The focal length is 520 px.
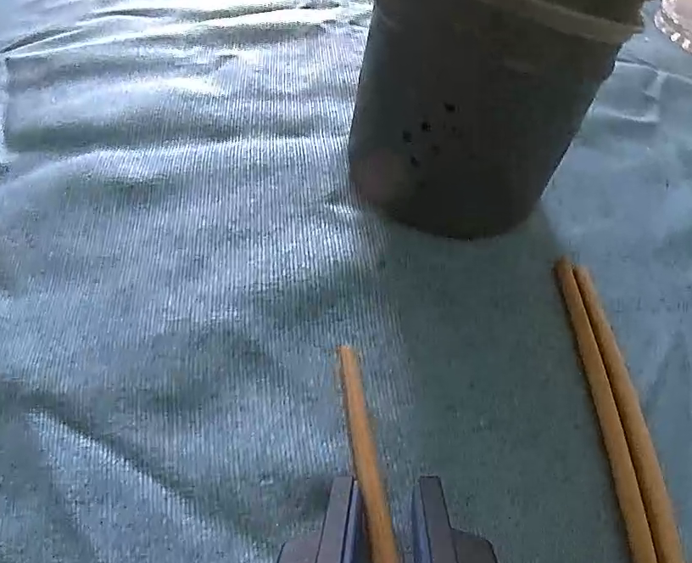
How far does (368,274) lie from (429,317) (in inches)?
0.93

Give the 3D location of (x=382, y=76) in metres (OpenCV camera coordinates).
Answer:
(0.010, -0.061, 0.146)

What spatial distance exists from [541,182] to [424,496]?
4.50 inches

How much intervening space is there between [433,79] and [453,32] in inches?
0.65

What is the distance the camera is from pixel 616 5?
106 mm

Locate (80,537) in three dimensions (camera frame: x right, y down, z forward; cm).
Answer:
(-6.9, 6.1, 10.9)

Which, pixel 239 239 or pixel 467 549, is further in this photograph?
pixel 239 239

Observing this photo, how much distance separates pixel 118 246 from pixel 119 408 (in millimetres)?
58

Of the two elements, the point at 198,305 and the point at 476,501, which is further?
the point at 198,305

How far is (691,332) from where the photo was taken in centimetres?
16.7

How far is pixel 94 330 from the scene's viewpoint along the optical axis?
0.144m

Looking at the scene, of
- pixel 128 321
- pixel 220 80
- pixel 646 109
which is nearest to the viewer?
pixel 128 321

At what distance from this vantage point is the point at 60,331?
5.61 inches

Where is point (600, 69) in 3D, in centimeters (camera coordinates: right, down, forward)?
(7.0, -6.3, 12.8)

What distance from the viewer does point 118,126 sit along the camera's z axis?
200 mm

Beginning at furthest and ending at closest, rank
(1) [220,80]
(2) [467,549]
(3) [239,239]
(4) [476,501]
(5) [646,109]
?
1. (5) [646,109]
2. (1) [220,80]
3. (3) [239,239]
4. (4) [476,501]
5. (2) [467,549]

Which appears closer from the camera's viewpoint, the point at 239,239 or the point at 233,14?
the point at 239,239

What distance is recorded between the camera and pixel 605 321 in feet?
0.526

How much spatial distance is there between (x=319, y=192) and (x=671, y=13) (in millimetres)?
400

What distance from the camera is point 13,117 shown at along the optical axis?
0.204 meters

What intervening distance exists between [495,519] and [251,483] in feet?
0.212

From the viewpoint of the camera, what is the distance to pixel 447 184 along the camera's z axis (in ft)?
0.522

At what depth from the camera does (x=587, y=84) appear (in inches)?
5.14
